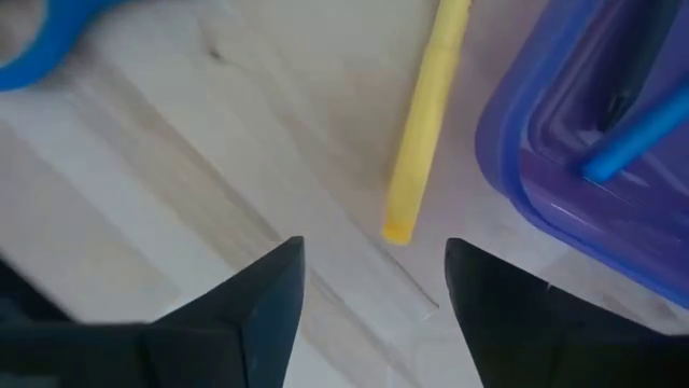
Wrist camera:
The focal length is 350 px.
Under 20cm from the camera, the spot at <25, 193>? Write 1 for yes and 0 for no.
1
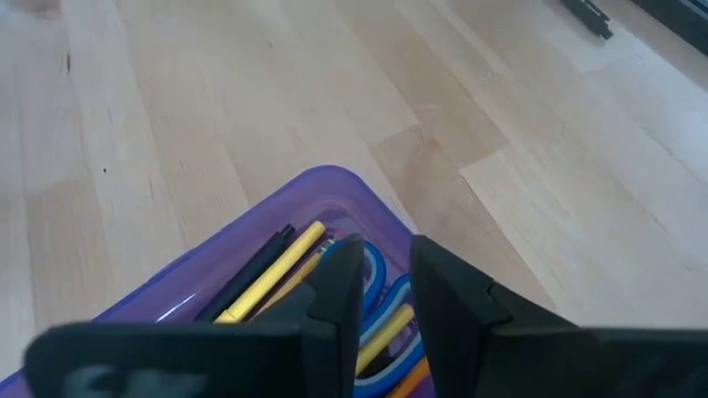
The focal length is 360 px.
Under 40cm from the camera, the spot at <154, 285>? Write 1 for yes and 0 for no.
1
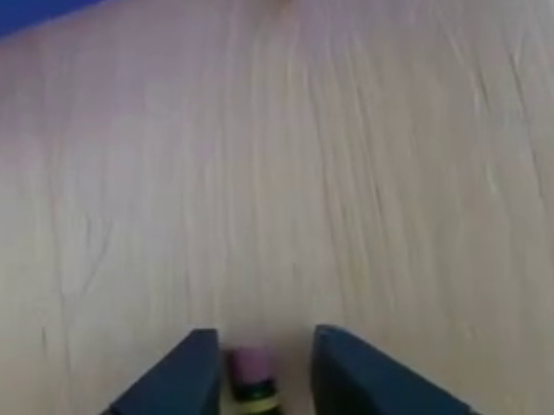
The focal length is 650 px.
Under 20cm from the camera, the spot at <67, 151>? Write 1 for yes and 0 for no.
1
